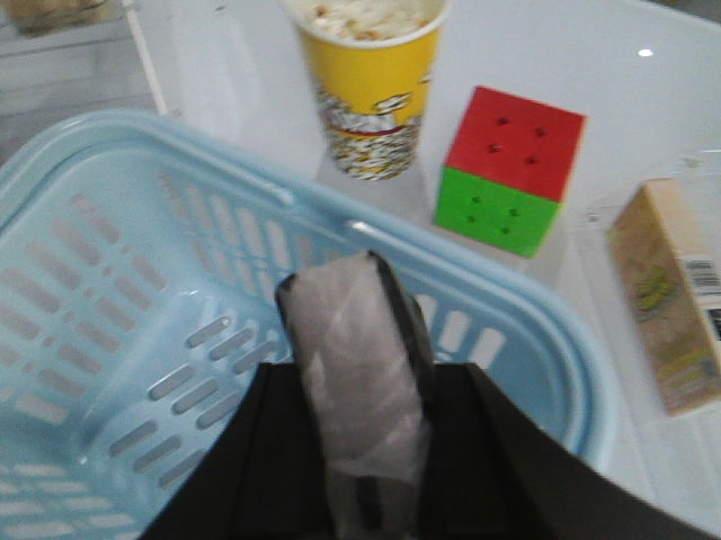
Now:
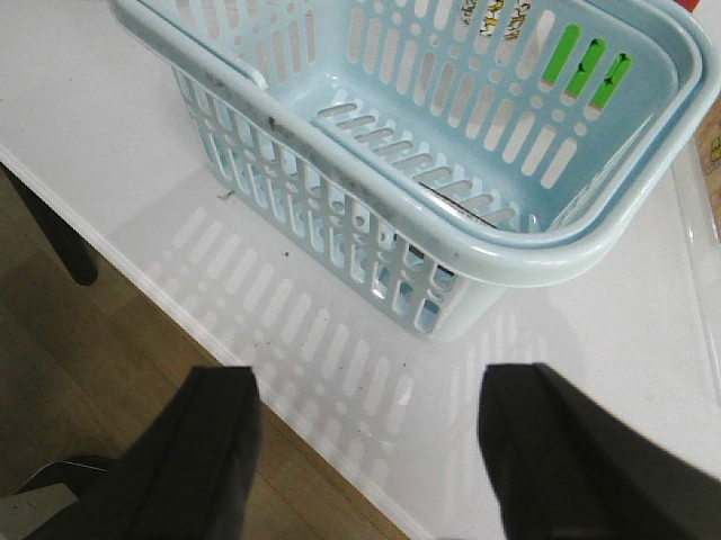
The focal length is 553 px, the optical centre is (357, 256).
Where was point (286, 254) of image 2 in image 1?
out of view
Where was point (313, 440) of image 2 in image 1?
out of view
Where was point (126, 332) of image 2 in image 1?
hidden
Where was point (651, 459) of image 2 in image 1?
on the gripper
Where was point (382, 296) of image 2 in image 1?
out of view
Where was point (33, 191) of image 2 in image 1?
out of view
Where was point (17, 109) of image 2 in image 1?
out of view
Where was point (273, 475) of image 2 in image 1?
out of view
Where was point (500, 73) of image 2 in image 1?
hidden
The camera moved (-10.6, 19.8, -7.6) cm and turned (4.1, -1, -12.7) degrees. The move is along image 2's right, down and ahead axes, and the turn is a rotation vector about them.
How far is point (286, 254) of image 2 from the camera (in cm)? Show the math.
Same point in image 1: out of view, so can't triangulate
Estimated depth: about 43.7 cm
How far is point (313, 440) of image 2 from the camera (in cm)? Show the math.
Same point in image 1: out of view, so can't triangulate
Estimated depth: about 37.0 cm
